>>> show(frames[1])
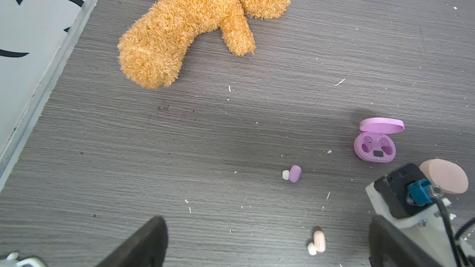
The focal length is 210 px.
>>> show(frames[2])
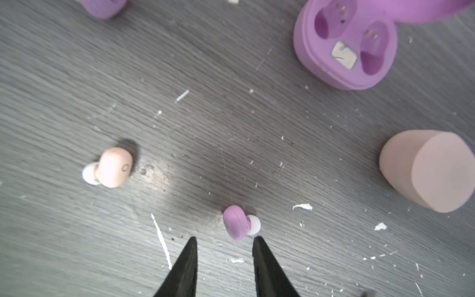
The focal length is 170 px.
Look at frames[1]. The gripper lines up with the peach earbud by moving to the right.
